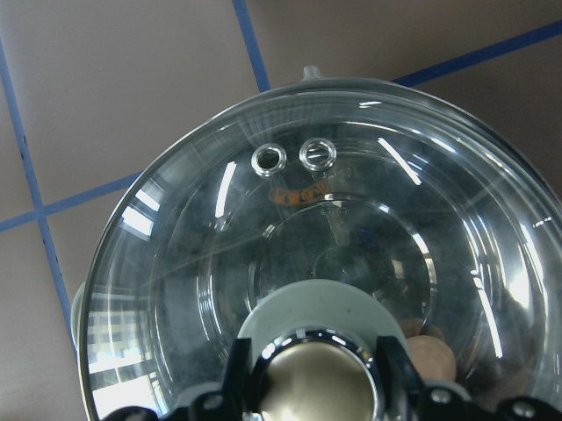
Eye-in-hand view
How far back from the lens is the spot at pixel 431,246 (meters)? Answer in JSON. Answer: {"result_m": 0.26}
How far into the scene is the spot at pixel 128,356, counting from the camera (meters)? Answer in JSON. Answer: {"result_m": 0.22}
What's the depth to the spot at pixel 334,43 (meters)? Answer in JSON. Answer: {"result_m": 0.33}
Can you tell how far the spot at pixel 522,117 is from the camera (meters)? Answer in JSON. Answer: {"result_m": 0.31}
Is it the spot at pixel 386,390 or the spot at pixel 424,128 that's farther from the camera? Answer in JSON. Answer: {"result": "spot at pixel 424,128"}
